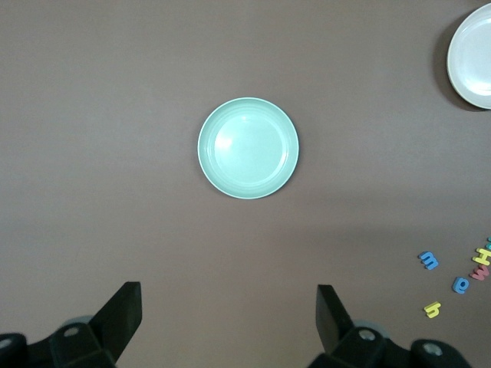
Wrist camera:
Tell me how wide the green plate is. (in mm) 199 mm
